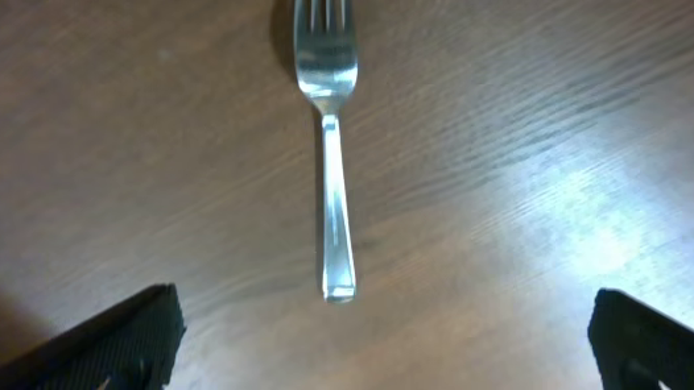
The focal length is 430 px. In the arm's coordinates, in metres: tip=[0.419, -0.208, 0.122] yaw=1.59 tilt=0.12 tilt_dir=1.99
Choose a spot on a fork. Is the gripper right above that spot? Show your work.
Fork: at (323, 28)
Spot straight below the gripper: (355, 126)
Error right in the picture ≈ -0.013 m
Error up in the picture ≈ 0.048 m
Picture right, in the arm's axes = (cos(yaw), sin(yaw)) = (cos(1.59), sin(1.59)) = (-0.019, 1.000)
Picture up, in the arm's axes = (-sin(yaw), cos(yaw)) = (-1.000, -0.019)
Move = error right * picture right + error up * picture up = -0.013 * (-0.019, 1.000) + 0.048 * (-1.000, -0.019) = (-0.048, -0.014) m
Goal = tip + move = (0.419, -0.208) + (-0.048, -0.014) = (0.371, -0.222) m
Distance to move = sqrt((-0.048)^2 + (-0.014)^2) = 0.050 m
Lined up (within 0.02 m)? 0.050 >= 0.02, so no
